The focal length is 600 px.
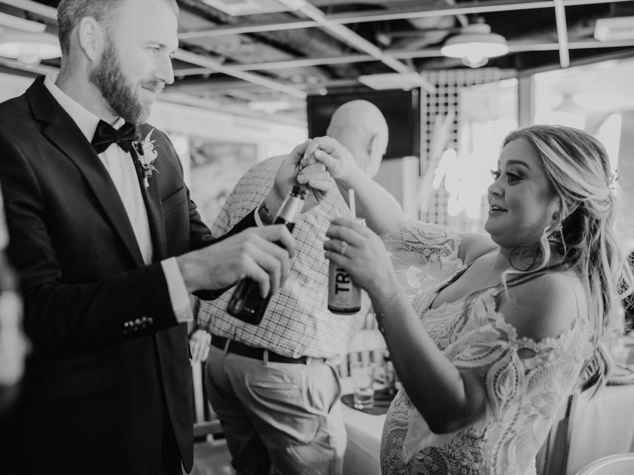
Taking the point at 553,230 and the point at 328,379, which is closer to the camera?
the point at 553,230

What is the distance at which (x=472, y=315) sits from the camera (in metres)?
1.44

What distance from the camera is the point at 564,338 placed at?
4.29ft

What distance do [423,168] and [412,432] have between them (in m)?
3.97

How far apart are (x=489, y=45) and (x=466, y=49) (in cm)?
16

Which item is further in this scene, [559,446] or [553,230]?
[559,446]

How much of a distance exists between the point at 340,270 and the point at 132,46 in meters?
0.70

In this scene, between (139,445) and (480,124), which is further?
(480,124)

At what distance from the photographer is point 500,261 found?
1.61 m

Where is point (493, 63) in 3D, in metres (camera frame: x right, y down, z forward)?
(1.75, -1.72, 5.92)

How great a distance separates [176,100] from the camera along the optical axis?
805 cm

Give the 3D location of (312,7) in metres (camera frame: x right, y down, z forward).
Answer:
(-0.03, -1.51, 3.96)

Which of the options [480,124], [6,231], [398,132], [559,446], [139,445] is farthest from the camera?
[480,124]

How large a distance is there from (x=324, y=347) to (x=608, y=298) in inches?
52.3

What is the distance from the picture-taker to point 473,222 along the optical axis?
503 cm

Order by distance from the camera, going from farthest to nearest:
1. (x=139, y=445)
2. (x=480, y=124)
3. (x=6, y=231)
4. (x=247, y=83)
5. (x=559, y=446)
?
1. (x=247, y=83)
2. (x=480, y=124)
3. (x=559, y=446)
4. (x=139, y=445)
5. (x=6, y=231)

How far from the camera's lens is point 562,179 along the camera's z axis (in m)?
1.47

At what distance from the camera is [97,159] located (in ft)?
4.34

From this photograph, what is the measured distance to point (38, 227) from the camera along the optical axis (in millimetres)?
1196

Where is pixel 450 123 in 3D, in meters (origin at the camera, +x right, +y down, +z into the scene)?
(1.19, -1.01, 5.35)

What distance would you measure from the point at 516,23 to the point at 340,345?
3.76 m

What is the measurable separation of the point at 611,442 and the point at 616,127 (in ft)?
11.6

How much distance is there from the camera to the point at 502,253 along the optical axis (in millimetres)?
1622
